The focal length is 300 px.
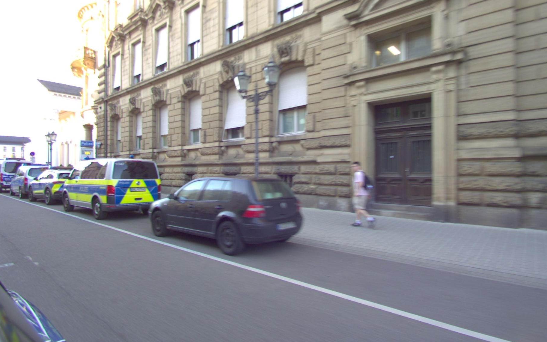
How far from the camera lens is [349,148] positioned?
34.3 ft

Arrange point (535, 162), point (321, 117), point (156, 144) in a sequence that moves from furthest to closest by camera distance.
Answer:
1. point (156, 144)
2. point (321, 117)
3. point (535, 162)

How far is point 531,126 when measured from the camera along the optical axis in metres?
7.43

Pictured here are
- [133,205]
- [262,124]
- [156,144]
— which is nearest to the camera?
[133,205]

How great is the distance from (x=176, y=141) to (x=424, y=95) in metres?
13.9

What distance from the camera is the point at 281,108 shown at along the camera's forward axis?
1338 centimetres

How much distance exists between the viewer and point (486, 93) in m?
7.88

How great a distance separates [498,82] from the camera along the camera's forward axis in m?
7.75

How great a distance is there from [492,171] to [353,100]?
14.6ft

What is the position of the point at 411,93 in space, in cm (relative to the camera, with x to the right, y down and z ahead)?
(413, -227, 897)

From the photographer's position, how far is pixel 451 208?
27.1 ft

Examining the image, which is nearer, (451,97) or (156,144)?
(451,97)

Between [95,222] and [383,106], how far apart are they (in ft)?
32.4

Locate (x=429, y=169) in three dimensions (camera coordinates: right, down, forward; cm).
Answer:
(484, -5, 934)

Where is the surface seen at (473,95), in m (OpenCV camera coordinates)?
(5.40, -1.98, 8.10)

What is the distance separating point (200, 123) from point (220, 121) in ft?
7.39

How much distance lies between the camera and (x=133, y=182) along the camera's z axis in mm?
9554

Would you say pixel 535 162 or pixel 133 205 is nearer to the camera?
pixel 535 162

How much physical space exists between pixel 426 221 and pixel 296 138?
5756 mm

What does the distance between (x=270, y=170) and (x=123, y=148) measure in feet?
50.1

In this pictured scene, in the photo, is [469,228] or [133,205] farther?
[133,205]

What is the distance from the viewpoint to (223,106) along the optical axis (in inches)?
618

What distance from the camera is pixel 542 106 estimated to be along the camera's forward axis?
7386mm
